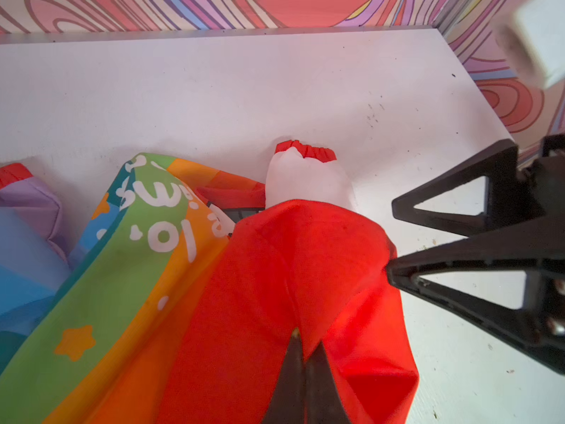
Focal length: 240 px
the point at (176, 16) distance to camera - 14 inches
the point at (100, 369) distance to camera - 5 inches
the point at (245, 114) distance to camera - 13 inches
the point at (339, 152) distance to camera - 13 inches
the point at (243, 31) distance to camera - 15 inches
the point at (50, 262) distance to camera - 7 inches
